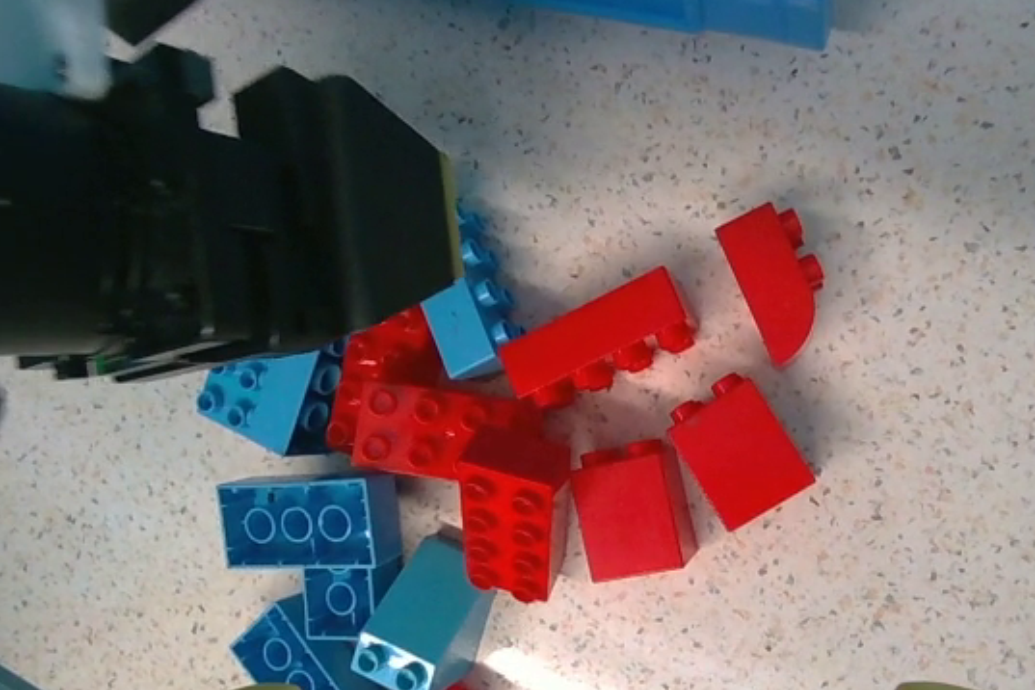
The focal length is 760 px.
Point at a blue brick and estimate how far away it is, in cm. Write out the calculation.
Position in the image: (421, 638)
Edge pixels: (385, 596), (476, 650)
Size in pixels = √((476 − 385)² + (650 − 596)²) = 106 px
Real size ≈ 4.1 cm
Distance = focal length × real size / size in pixels = 760 × 4.1 / 106 = 29.4 cm
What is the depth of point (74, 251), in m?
0.145
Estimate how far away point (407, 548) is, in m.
0.307
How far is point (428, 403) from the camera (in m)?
0.265
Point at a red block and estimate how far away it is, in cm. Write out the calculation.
Position in the image: (746, 465)
Edge pixels: (708, 404), (773, 506)
Size in pixels = √((773 − 708)² + (506 − 404)²) = 121 px
Real size ≈ 3.8 cm
Distance = focal length × real size / size in pixels = 760 × 3.8 / 121 = 23.9 cm
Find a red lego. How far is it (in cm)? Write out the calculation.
Position in the image: (781, 282)
Edge pixels: (751, 210), (806, 337)
Size in pixels = √((806 − 751)² + (337 − 210)²) = 138 px
Real size ≈ 4.3 cm
Distance = focal length × real size / size in pixels = 760 × 4.3 / 138 = 23.7 cm
